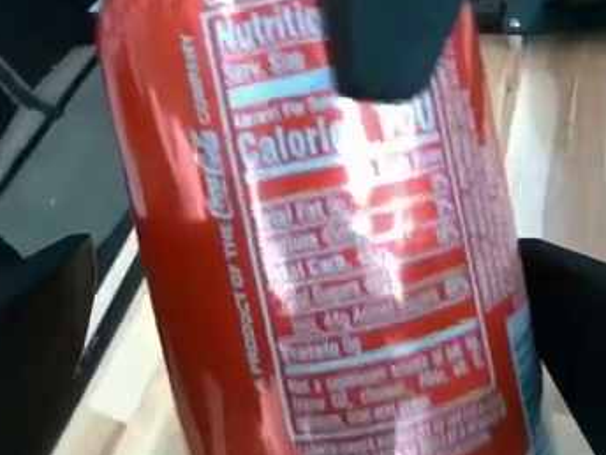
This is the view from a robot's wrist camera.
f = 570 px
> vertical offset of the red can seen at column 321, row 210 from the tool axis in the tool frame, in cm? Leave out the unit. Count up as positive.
2.2
